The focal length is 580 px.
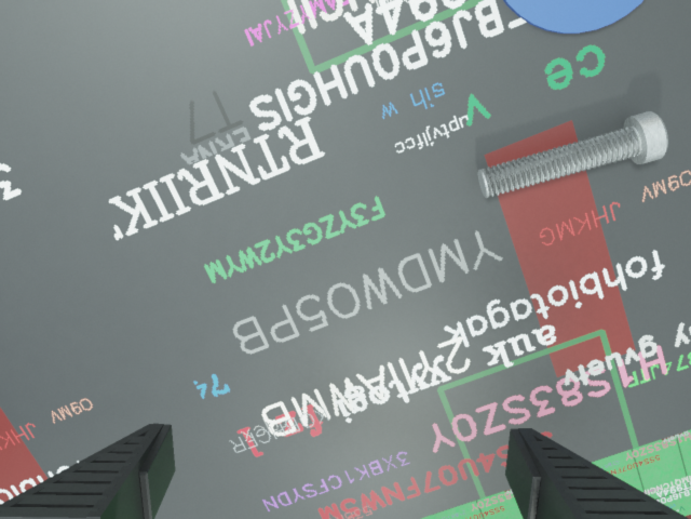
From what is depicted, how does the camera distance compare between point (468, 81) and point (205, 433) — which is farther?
point (205, 433)

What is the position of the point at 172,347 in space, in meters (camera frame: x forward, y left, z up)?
(0.341, 0.102, -0.052)

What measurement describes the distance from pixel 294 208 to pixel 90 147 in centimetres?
11.2

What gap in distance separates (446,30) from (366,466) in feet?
0.853

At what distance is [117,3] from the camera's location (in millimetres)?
285

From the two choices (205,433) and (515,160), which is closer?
(515,160)

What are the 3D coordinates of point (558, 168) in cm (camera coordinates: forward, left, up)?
(29.1, -10.7, 4.6)

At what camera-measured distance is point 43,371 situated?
1.132 ft

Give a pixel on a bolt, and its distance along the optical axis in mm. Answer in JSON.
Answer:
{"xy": [573, 157], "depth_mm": 289}

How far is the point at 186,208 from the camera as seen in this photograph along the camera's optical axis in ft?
1.036

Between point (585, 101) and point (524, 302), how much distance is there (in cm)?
11.4

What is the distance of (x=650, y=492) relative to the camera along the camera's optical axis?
1208 millimetres

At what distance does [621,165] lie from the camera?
1.017 feet

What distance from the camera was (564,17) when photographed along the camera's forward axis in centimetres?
28.4

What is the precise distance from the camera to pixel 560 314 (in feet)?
1.102

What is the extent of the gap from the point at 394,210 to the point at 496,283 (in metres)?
0.073

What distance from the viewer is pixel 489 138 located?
30.5 centimetres

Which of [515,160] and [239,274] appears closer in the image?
[515,160]
